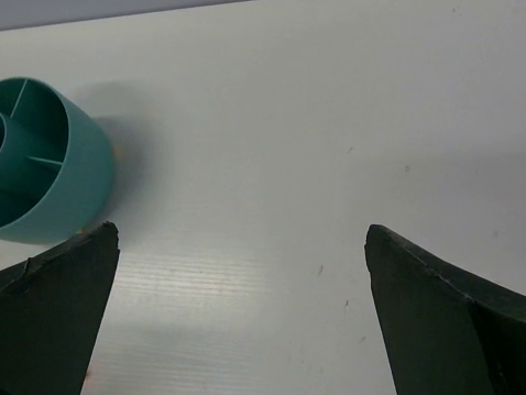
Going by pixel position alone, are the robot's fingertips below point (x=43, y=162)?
yes
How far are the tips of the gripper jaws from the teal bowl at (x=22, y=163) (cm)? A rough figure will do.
30
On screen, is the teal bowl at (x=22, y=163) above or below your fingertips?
above
